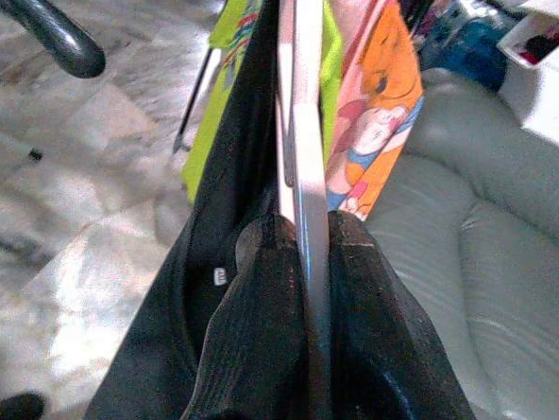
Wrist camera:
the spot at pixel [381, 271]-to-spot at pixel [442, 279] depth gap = 554mm
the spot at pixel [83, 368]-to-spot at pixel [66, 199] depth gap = 270mm
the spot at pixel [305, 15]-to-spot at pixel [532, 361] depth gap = 492mm
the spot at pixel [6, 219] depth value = 912mm
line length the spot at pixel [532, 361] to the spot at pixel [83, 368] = 785mm
